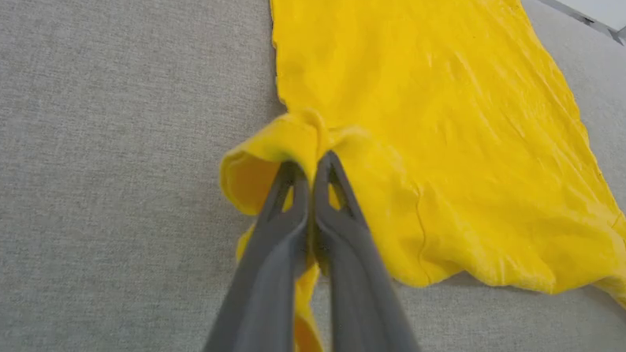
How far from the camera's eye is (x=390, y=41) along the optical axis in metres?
0.301

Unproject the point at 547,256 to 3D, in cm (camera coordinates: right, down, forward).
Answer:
(16.5, 5.6, 28.1)

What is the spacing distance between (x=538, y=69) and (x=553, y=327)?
0.823 ft

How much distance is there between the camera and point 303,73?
0.802ft

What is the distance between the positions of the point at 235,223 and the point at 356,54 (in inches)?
6.09

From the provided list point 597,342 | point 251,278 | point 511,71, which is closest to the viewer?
point 251,278

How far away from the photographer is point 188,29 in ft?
0.750

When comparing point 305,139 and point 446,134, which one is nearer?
point 305,139

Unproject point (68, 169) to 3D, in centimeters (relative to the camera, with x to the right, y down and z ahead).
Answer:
(-11.6, -0.3, 17.7)

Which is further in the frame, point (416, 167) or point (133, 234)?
point (416, 167)

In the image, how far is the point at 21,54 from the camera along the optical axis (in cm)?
18.3

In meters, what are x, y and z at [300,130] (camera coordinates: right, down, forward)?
(-0.003, -0.012, 0.102)

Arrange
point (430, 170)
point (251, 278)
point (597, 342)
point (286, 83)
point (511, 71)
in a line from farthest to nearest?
point (511, 71)
point (597, 342)
point (430, 170)
point (286, 83)
point (251, 278)

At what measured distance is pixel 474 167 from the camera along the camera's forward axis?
0.288 meters

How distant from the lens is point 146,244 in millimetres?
182

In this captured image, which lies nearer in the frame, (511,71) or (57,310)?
(57,310)

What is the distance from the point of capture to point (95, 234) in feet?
0.572

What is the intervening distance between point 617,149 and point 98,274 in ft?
1.613

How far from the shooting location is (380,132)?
0.845ft

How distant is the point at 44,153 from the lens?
174mm

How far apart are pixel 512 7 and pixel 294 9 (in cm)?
31.7

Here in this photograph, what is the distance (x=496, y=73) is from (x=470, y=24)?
63 millimetres
